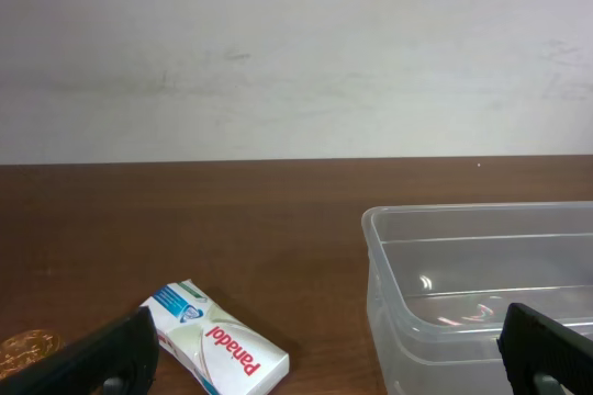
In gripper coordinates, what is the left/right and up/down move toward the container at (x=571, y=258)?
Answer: right 0.233m / down 0.132m
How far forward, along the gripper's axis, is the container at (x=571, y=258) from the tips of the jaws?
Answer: 0.214m
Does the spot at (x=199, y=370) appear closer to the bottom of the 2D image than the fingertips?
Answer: yes
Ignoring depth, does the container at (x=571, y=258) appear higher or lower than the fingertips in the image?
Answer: higher
